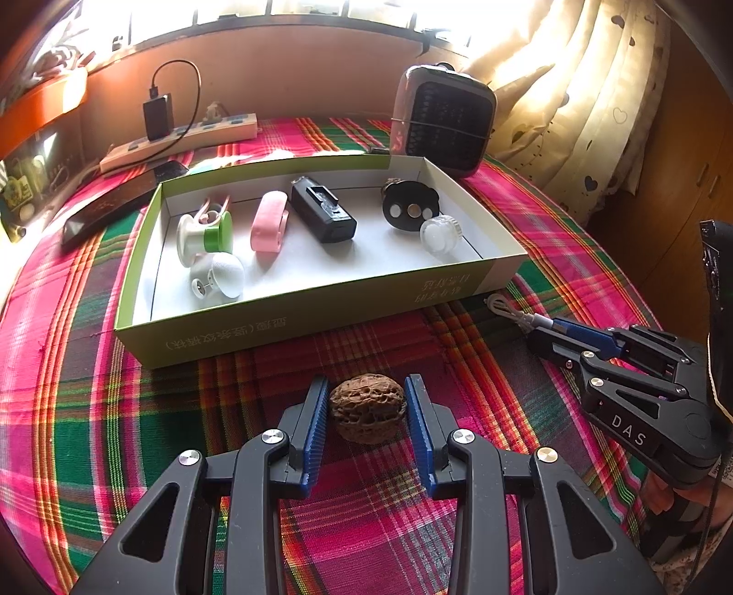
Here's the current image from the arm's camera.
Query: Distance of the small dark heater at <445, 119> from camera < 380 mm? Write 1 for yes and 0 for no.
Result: 1
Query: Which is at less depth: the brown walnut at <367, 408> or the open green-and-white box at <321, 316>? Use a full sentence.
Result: Of the two, the brown walnut at <367, 408> and the open green-and-white box at <321, 316>, the one nearest the camera is the brown walnut.
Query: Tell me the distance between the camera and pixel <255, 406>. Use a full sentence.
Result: The image puts pixel <255, 406> at a depth of 117 mm.
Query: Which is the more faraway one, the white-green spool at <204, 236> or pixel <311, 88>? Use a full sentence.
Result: Comparing the white-green spool at <204, 236> with pixel <311, 88>, the object at greater depth is pixel <311, 88>.
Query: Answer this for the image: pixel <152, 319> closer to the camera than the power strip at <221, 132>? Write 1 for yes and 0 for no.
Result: 1
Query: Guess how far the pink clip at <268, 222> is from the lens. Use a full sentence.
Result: The image puts the pink clip at <268, 222> at a depth of 161 mm.
